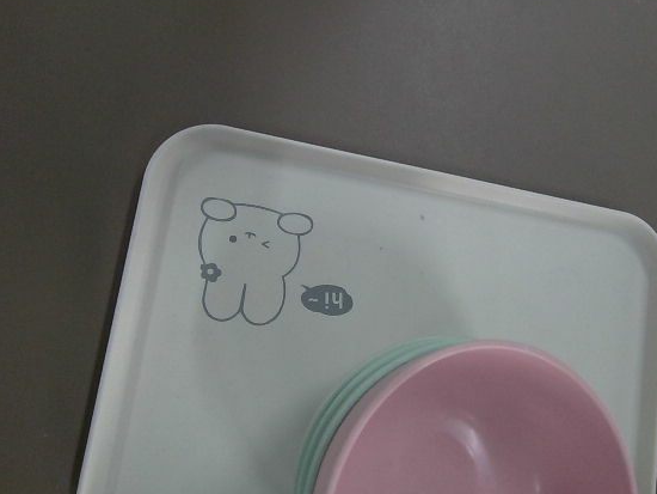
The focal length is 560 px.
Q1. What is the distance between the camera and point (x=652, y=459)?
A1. Around 33 centimeters.

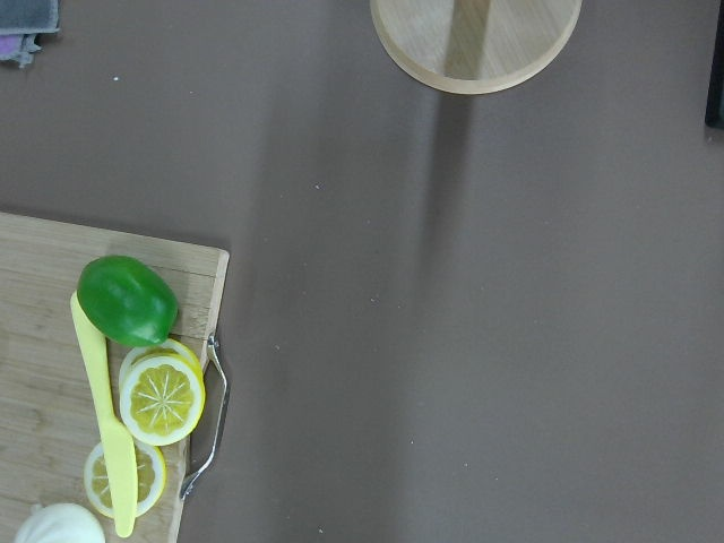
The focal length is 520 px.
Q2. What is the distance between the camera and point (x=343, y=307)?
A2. Around 37 centimeters.

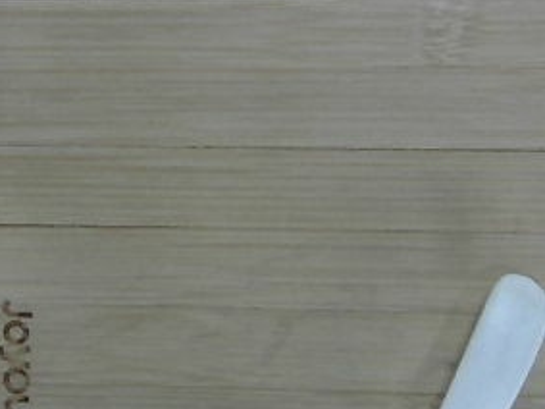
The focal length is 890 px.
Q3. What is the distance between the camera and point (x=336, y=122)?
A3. Around 25 centimeters.

